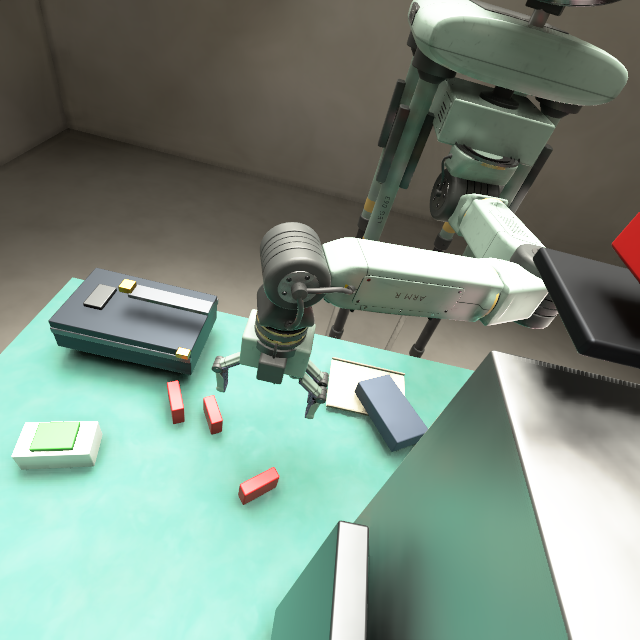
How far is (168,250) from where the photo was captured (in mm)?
2050

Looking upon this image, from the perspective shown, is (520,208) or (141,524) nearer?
(141,524)

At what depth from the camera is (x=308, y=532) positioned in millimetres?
547

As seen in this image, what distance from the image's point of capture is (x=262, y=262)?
0.40 metres

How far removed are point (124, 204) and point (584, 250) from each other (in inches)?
125.91

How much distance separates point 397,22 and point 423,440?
101.86 inches

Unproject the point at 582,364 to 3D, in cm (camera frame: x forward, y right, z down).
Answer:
(210.9, 141.9, 24.1)

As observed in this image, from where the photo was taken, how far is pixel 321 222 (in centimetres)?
257.1

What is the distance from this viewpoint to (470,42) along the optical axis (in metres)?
0.67

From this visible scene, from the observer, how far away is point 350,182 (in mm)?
2783

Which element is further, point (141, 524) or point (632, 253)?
point (141, 524)

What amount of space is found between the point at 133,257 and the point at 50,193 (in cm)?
72.7

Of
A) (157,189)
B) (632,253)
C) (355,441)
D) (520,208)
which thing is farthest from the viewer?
(520,208)

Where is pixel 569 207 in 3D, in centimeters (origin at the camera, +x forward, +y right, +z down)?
(272.7, 174.4, -78.6)

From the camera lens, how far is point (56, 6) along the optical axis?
2.26 metres

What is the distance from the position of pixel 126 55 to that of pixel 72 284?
234.9 centimetres

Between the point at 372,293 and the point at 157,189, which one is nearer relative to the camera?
the point at 372,293

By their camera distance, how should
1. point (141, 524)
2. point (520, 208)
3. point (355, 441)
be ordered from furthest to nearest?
point (520, 208) → point (355, 441) → point (141, 524)

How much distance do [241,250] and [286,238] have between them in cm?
186.6

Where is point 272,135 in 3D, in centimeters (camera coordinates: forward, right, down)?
(262.1, -31.9, -124.0)

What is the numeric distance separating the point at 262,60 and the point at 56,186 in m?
1.41

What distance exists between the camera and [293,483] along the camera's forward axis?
0.59m

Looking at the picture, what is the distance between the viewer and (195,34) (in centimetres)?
227.9
